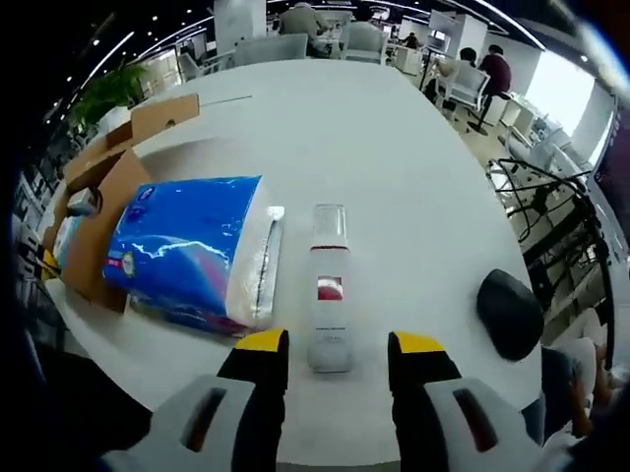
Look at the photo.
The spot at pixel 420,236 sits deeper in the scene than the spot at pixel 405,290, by 2.8 centimetres.
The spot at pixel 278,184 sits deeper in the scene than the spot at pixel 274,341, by 12.2 centimetres.
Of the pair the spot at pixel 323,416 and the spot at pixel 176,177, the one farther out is the spot at pixel 176,177.
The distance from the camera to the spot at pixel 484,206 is 21.7 centimetres.
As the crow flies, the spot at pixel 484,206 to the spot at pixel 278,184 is 26.0 centimetres.
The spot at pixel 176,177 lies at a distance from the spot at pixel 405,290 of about 31.4 centimetres.
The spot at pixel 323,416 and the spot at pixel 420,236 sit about 17.5 centimetres from each other.
